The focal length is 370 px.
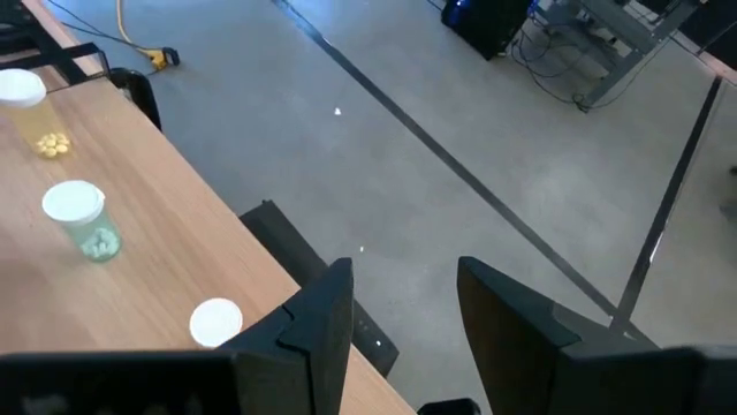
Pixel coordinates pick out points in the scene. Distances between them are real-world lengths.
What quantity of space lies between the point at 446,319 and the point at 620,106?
233.5 centimetres

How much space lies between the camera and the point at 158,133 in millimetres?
312

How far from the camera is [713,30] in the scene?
132.18 inches

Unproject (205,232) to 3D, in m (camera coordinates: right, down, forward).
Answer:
(-0.130, 0.019, 0.284)

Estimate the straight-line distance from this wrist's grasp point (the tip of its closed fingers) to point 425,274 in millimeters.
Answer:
1416

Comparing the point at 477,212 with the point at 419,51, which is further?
the point at 419,51

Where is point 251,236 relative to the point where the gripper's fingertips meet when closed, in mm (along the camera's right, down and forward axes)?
(-109, 5, 185)

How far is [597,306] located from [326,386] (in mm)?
1963

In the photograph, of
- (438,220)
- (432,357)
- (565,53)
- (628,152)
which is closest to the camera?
(432,357)

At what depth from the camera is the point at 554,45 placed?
2.892 m

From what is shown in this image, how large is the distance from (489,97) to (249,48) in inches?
54.80

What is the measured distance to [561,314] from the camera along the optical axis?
7.0cm

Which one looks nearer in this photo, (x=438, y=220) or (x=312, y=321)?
(x=312, y=321)

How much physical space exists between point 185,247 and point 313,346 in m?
0.249

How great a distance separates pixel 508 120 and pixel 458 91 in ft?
1.110

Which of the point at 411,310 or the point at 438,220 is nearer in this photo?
the point at 411,310

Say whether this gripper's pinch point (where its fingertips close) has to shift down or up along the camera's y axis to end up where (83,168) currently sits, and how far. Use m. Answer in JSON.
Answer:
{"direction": "up", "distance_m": 0.047}

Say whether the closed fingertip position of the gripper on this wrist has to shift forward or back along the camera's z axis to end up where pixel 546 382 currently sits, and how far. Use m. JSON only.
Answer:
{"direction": "back", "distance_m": 0.047}

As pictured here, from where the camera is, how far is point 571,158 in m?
2.216

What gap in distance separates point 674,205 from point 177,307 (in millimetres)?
2878

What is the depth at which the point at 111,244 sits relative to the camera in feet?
0.801

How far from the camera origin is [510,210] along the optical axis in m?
1.824

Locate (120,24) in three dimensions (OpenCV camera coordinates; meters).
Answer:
(-1.127, -0.805, 1.623)

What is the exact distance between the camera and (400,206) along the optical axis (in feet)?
5.321

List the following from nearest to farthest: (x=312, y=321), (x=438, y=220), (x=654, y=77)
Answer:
1. (x=312, y=321)
2. (x=438, y=220)
3. (x=654, y=77)

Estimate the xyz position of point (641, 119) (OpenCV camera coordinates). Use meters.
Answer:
(1.978, -0.656, 2.746)

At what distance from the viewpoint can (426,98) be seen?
81.18 inches
